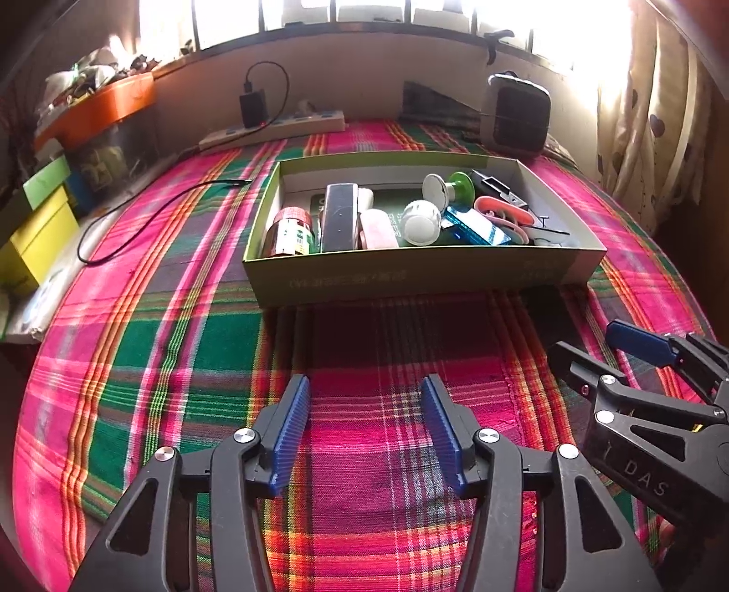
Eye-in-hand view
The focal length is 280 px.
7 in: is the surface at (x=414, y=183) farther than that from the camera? yes
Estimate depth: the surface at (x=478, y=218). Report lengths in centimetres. Depth: 18.5 cm.
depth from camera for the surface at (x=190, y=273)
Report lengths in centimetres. The depth is 18.0 cm.
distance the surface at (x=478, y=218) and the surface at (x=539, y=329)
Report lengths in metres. Approximately 0.091 m.
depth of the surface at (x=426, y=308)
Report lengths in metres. About 0.155 m from the camera.
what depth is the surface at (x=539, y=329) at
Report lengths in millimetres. About 145 mm.
